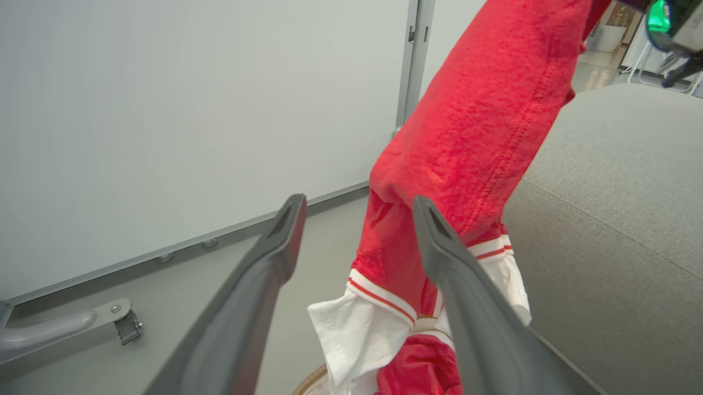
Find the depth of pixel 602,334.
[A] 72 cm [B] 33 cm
B
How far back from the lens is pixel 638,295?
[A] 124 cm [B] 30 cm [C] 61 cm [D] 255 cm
B
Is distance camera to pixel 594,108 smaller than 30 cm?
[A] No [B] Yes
A
